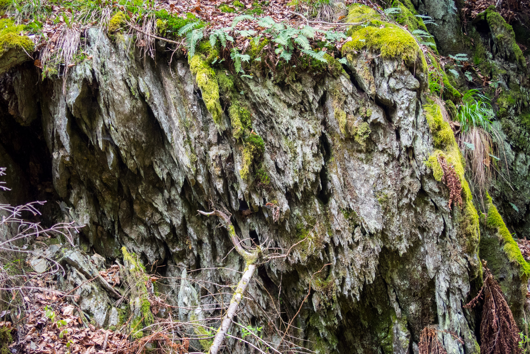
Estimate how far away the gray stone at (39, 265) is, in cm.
435.2
